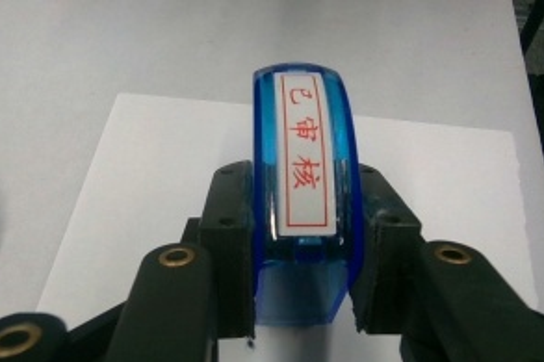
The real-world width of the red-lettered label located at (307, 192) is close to 1.2 centimetres.
